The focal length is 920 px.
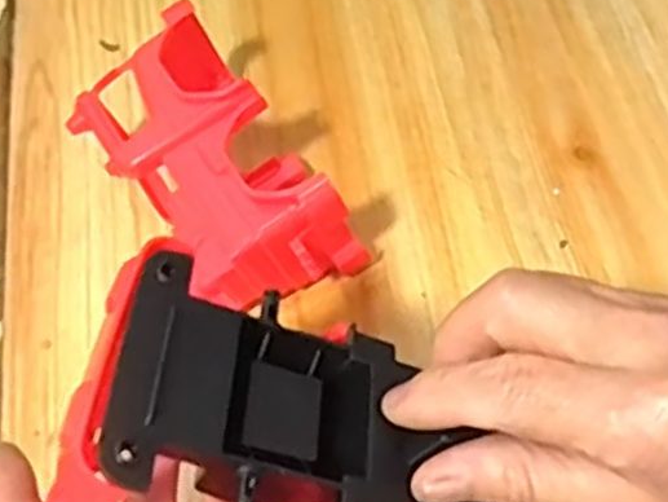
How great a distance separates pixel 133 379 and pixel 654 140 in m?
0.362

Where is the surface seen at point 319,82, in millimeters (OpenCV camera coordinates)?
(-8, -101, 549)

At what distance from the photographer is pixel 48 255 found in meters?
0.497

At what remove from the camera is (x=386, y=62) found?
55.5cm

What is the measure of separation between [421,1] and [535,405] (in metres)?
0.399

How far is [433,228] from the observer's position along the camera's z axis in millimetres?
487

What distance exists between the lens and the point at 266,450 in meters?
0.263

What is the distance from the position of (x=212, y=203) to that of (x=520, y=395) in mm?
226

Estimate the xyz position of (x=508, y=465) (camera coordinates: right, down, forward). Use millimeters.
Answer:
(48, 59, 253)

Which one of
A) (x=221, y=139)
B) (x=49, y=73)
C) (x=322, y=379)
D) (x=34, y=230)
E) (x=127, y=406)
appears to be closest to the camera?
(x=127, y=406)

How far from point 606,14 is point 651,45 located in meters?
0.037

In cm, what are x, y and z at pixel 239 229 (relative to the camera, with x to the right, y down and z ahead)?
(-4.2, -1.0, 42.0)

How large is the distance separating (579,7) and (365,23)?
0.136 m

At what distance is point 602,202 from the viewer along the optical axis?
488 millimetres

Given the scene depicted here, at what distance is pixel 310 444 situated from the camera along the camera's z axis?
271 mm

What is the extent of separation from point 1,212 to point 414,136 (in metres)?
0.230

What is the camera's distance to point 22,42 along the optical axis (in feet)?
1.915

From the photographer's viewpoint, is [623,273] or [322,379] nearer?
[322,379]

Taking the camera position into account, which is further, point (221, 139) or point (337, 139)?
point (337, 139)

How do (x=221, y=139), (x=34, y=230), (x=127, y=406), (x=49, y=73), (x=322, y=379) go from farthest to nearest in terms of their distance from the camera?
1. (x=49, y=73)
2. (x=34, y=230)
3. (x=221, y=139)
4. (x=322, y=379)
5. (x=127, y=406)

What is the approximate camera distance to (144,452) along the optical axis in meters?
0.240

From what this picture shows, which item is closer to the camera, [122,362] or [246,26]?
[122,362]

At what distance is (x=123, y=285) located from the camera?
0.880ft
